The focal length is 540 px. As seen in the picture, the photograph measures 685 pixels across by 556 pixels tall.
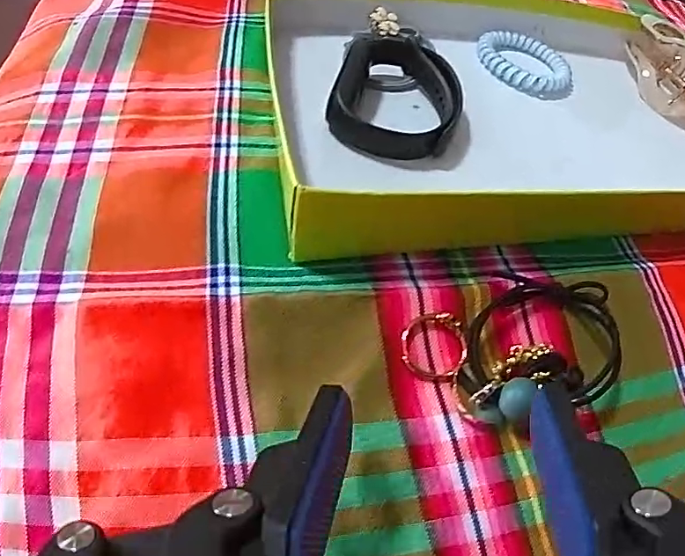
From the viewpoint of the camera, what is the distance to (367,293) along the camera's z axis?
0.174 metres

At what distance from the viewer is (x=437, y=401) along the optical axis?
0.159 m

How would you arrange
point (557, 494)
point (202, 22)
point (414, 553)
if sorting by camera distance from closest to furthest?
point (557, 494)
point (414, 553)
point (202, 22)

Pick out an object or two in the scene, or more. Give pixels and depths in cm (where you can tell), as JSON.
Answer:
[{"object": "teal bead", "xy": [517, 399]}, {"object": "plaid cloth", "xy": [113, 341], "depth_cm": 15.2}, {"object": "light blue coil hair tie", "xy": [524, 64]}, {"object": "yellow-green box", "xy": [535, 223], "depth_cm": 18.4}, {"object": "black band", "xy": [399, 95]}]

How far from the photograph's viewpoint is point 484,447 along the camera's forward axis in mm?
152

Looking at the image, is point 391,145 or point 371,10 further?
point 371,10

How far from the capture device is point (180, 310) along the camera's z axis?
162 millimetres

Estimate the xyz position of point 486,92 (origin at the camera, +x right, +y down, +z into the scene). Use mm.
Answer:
(68, -90, 246)

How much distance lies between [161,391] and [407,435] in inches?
2.82

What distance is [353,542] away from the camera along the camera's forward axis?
0.434ft

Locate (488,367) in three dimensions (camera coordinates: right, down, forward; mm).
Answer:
(46, 29, 167)

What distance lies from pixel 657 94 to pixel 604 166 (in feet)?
0.286

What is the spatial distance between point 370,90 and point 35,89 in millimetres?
157

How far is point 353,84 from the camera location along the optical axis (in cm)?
21.2

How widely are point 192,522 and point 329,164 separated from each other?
0.153 meters

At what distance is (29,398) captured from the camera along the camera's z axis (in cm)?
13.8

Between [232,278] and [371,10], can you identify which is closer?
[232,278]

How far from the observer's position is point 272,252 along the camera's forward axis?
0.590ft
